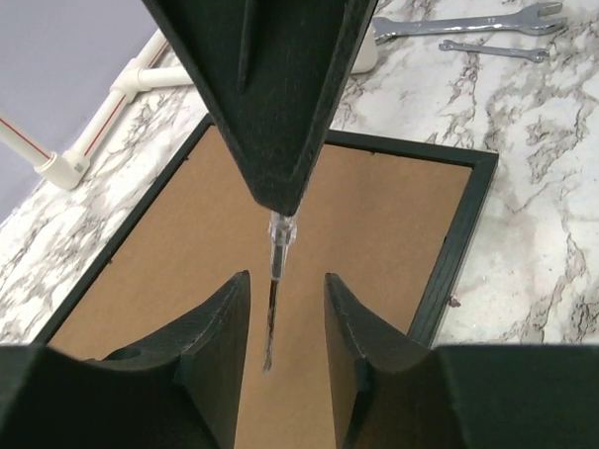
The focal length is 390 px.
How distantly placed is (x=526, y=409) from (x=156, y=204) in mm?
439

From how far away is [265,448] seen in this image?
0.257 m

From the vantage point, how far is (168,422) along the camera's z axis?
6.5 centimetres

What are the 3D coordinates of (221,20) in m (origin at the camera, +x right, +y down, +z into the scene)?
(-0.018, -0.047, 0.090)

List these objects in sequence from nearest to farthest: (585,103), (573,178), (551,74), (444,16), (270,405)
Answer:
1. (270,405)
2. (573,178)
3. (585,103)
4. (551,74)
5. (444,16)

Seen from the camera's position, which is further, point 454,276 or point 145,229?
point 145,229

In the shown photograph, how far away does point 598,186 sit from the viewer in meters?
0.288

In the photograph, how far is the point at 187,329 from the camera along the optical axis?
3.56 inches

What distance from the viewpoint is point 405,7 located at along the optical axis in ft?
1.628

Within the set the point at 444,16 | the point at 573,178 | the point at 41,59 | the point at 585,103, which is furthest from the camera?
the point at 41,59

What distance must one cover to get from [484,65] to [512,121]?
8.5 centimetres

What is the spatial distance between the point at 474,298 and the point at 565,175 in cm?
12.8

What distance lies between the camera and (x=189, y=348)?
79 mm

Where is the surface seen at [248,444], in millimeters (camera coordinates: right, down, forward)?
(-35, 151, 262)

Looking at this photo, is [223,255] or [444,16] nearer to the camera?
[223,255]

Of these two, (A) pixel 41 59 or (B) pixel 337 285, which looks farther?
(A) pixel 41 59

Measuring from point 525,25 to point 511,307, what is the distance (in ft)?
1.010

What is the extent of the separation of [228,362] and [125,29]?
0.664 metres

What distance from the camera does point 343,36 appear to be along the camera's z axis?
85 millimetres

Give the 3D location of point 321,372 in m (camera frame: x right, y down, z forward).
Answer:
(0.015, 0.105, 0.273)

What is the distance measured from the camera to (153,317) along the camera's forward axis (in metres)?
0.347

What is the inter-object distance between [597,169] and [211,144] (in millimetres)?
374

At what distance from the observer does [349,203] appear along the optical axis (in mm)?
345
